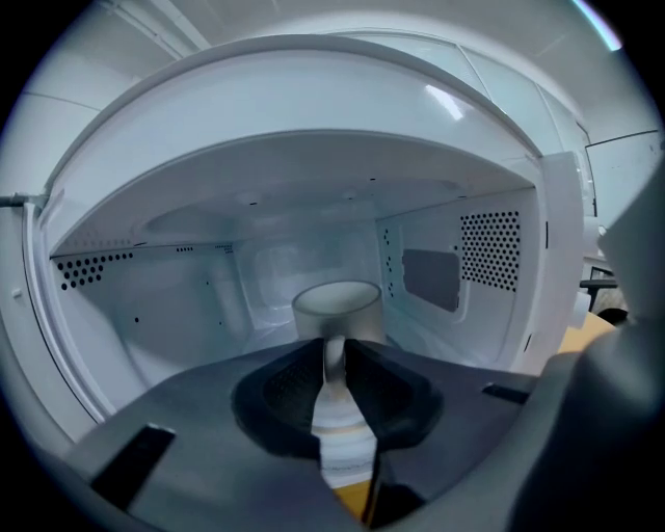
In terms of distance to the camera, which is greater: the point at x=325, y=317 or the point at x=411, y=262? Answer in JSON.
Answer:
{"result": "point at x=411, y=262"}
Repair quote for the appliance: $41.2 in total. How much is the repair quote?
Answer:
$41.2
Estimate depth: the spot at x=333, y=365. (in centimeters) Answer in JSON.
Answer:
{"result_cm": 9.6}
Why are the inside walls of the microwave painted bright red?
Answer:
They aren't red; they're white or pale grey.
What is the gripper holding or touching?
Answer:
The handle of a cup
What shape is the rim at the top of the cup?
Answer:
The rim is round, appearing as an oval from this angle.
